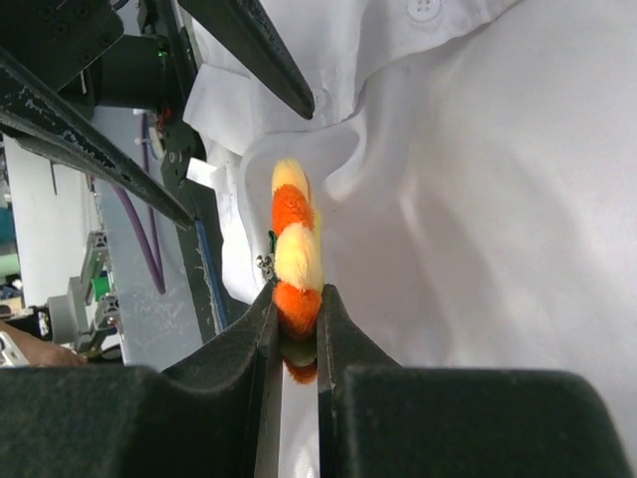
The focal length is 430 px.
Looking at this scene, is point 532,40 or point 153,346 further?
point 153,346

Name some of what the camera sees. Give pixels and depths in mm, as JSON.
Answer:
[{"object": "brooch", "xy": [294, 250], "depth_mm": 114}]

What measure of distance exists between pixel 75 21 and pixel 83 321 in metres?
0.935

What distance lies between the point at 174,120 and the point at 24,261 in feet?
7.742

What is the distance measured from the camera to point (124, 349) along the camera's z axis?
28.62 inches

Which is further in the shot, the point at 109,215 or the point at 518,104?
the point at 109,215

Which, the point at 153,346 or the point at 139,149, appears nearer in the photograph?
the point at 139,149

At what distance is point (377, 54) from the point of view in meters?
0.172

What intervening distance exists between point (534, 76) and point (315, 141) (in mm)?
102

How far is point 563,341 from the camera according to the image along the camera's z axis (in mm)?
133

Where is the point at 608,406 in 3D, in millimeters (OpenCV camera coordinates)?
(84, 49, 124)

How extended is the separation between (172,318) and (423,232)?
0.373 m

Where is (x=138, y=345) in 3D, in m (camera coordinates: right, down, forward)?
(-0.264, 0.156, 0.634)

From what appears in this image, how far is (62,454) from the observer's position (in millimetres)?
29

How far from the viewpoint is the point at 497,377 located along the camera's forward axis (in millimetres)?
33

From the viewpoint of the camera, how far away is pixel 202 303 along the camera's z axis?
389 millimetres

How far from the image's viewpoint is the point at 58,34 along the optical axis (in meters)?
0.149

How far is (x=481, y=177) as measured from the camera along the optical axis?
15.1 cm
